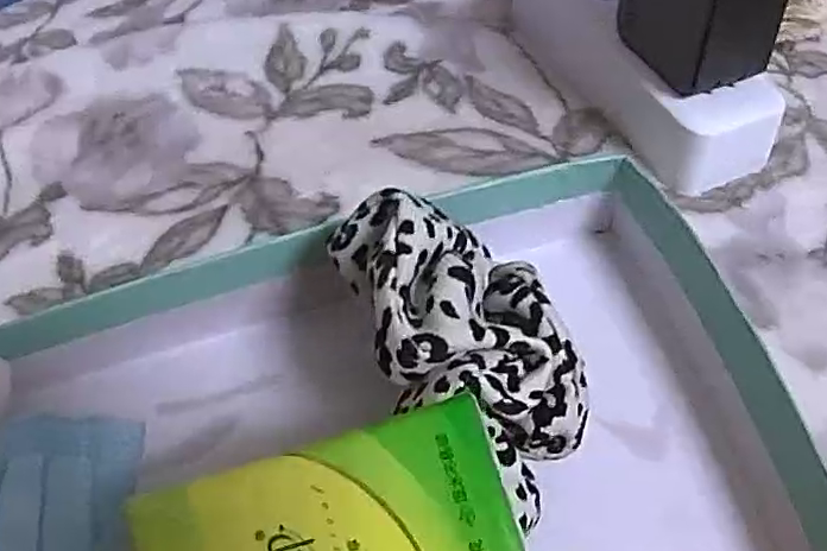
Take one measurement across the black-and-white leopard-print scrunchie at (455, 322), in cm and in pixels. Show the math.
Actual size ≈ 7.3 cm
Edge pixels: (342, 221), (577, 446)
Apparent size = √((577 − 342)² + (446 − 221)²) = 325 px
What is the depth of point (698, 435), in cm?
17.7
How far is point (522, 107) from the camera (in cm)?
25.1
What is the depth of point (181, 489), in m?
0.121
